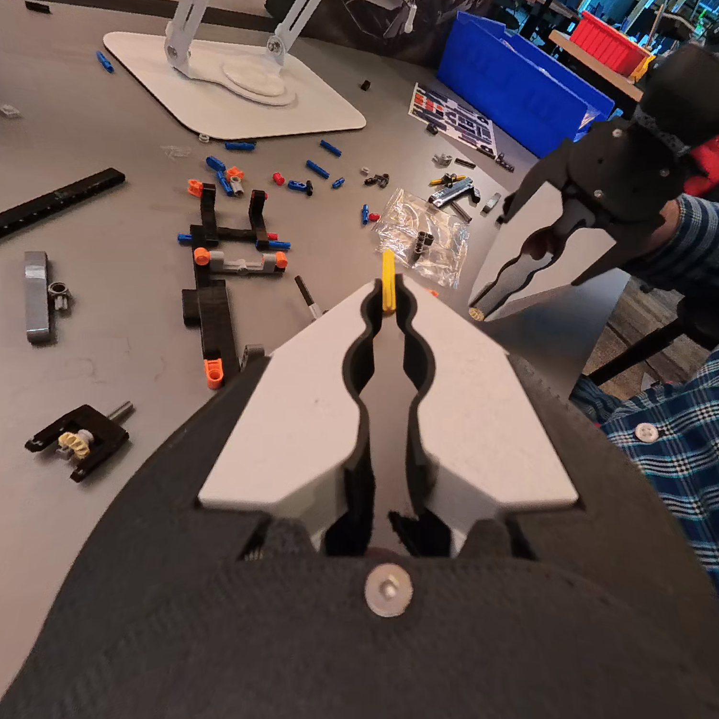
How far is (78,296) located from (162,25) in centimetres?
38.1

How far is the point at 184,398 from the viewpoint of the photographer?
0.203 meters

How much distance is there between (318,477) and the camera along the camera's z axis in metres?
0.070

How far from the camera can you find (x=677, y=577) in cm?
5.4

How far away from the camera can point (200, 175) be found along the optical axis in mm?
294

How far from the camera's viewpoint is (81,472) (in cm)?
16.6

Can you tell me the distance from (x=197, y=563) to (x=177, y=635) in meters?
0.010

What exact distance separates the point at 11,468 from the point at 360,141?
40.4 centimetres

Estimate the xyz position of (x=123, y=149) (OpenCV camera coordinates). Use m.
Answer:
(-0.170, -0.154, 0.280)

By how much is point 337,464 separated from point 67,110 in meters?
0.357

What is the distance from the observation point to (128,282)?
0.226 m

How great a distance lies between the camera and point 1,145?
245 millimetres

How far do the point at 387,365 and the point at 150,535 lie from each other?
0.201 meters

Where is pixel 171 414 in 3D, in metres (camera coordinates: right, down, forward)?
(-0.089, 0.025, 0.197)

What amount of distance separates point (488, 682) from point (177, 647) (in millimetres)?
35

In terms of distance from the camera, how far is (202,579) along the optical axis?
55mm

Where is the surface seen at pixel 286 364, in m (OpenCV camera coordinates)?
(-0.017, 0.000, 0.095)

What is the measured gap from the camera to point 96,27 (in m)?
0.353
